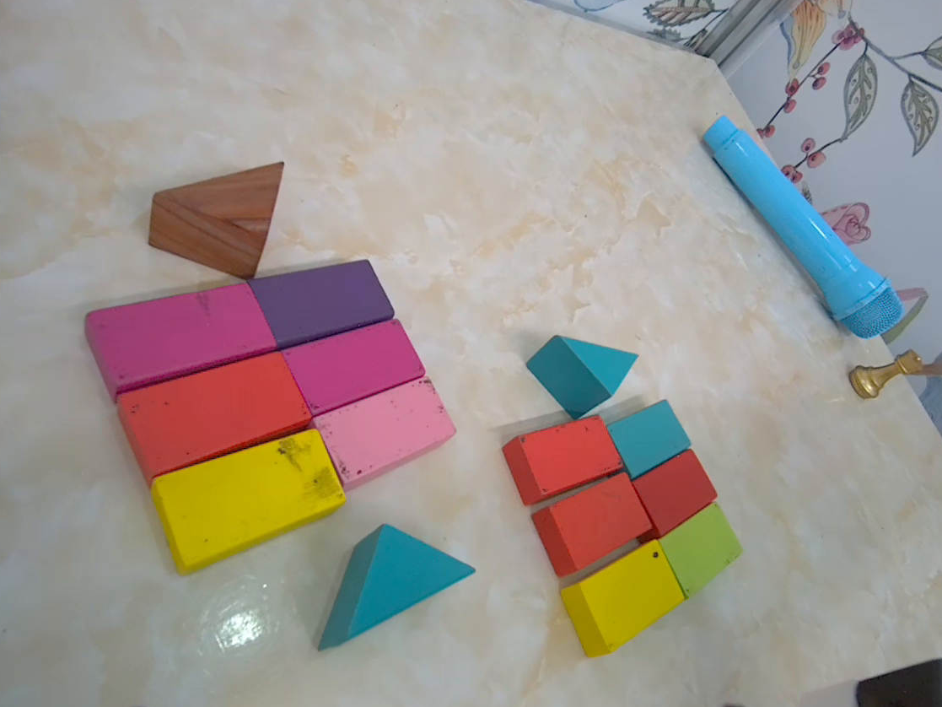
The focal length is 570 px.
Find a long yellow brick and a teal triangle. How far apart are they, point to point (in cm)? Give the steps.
Long yellow brick: pixel (245, 499), depth ≈ 19.6 cm
Teal triangle: pixel (389, 580), depth ≈ 19.4 cm
Offset in the image plane ≈ 5.6 cm
Depth offset = 19.6 - 19.4 = 0.2 cm
Straight-line distance = sqrt(offset in the image plane^2 + depth offset^2) = sqrt(5.6^2 + 0.2^2) = 5.6 cm
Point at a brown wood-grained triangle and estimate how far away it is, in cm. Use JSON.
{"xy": [220, 221], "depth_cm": 22.0}
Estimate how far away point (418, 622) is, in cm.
22.5
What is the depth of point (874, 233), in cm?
61.2
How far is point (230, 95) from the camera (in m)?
0.285
